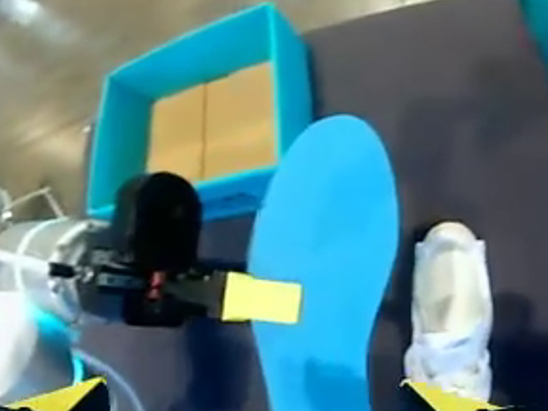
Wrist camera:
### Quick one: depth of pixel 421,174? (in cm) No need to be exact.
~56 centimeters

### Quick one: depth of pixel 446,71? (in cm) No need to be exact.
~58 centimeters

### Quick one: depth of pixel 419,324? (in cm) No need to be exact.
~42 centimeters

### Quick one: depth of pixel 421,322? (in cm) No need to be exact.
~41 centimeters

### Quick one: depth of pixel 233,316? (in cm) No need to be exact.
~21 centimeters

